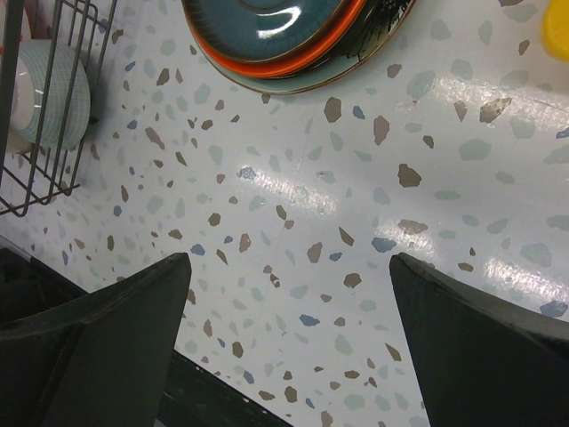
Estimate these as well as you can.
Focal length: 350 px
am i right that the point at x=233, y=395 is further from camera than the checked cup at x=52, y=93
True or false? true
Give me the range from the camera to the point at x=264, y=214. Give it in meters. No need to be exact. 0.32 meters
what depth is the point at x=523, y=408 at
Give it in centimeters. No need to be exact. 7 centimeters
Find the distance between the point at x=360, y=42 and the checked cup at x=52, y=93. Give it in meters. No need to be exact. 0.29 meters
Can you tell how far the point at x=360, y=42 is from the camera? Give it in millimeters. 236 millimeters
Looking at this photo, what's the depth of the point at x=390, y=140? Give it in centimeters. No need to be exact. 26 centimeters
